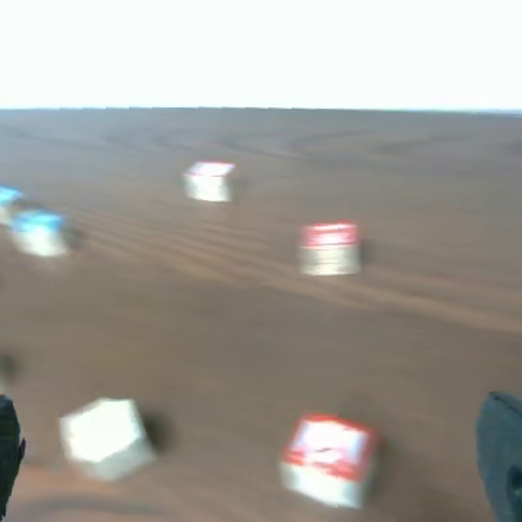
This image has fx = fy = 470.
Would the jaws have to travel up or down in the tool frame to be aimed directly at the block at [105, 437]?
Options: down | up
down
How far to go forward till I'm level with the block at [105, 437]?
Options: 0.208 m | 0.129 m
0.129 m
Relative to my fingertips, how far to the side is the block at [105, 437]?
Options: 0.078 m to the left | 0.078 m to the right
0.078 m to the left
